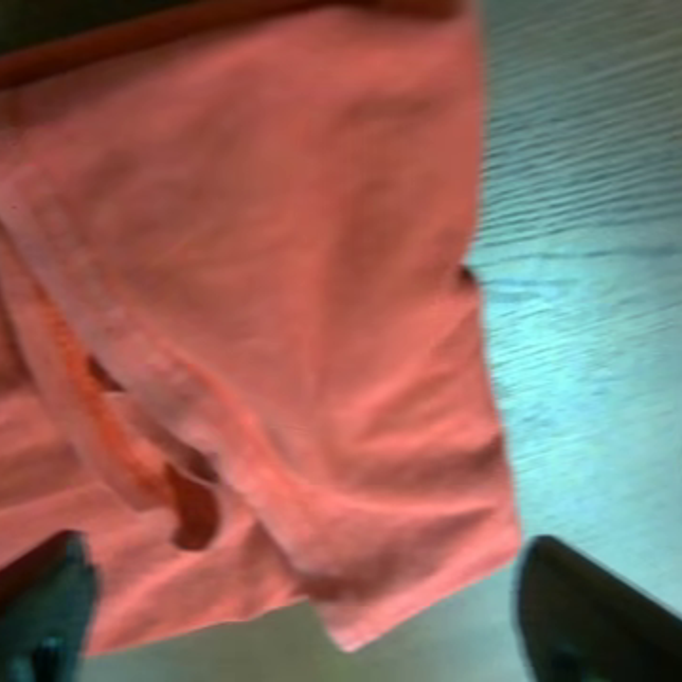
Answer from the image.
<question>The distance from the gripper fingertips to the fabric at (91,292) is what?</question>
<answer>10.0 centimeters</answer>
